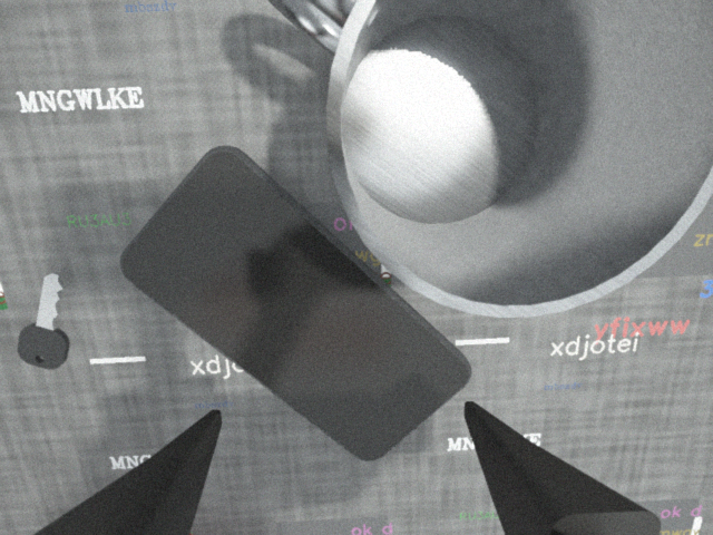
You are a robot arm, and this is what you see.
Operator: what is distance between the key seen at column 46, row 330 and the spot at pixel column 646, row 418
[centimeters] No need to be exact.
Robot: about 30 cm
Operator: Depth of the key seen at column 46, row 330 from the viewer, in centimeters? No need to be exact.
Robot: about 20 cm
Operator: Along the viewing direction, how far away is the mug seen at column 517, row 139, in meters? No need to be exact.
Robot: about 0.18 m
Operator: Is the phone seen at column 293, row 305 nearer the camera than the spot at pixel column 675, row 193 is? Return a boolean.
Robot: false
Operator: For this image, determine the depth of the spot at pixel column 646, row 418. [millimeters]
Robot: about 228 mm
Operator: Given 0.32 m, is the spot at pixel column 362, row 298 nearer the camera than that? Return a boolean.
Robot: true
